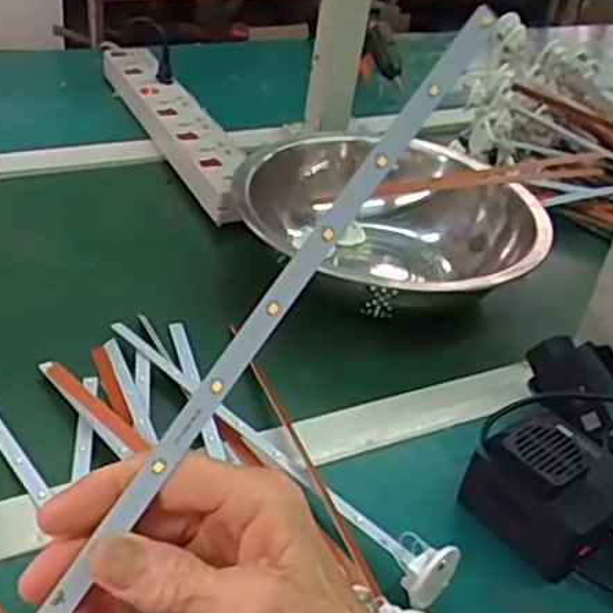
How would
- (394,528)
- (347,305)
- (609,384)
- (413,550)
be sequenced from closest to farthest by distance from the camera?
(413,550) → (394,528) → (609,384) → (347,305)

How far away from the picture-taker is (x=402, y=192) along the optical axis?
74.4 centimetres

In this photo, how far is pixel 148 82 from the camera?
36.64 inches

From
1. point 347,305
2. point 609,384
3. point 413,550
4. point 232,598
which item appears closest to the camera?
point 232,598

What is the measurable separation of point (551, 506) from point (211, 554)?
0.24 metres

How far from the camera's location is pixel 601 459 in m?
0.49

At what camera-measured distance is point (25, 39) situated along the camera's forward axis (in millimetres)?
2097

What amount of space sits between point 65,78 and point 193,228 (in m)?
0.38

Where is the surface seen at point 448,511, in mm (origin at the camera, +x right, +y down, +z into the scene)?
(88, 127, 503)

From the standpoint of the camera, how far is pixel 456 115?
100.9cm

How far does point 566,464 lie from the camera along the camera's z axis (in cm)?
46.4

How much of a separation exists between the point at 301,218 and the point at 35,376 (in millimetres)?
302

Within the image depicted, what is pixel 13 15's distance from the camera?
80.93 inches

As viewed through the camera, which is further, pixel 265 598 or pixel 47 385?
pixel 47 385

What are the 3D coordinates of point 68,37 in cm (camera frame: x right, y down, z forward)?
(-64.5, -72.7, 210.3)

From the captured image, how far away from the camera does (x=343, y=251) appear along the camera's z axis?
74.5 cm

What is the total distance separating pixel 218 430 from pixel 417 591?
6.30 inches

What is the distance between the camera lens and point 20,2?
2042mm

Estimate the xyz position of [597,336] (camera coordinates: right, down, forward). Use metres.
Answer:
(0.222, 0.023, 0.621)

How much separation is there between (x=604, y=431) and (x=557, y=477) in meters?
0.10

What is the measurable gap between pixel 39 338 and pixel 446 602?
1.102ft

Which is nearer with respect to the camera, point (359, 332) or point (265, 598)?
point (265, 598)

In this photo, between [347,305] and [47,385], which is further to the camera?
[347,305]
